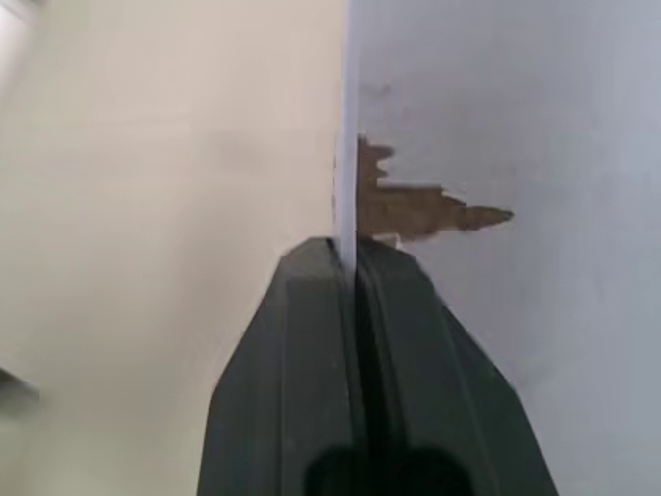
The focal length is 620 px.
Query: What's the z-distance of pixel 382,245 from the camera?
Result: roughly 83 mm
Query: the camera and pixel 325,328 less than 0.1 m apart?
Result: yes
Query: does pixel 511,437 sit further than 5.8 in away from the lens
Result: no
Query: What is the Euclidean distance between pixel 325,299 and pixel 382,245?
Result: roughly 14 mm
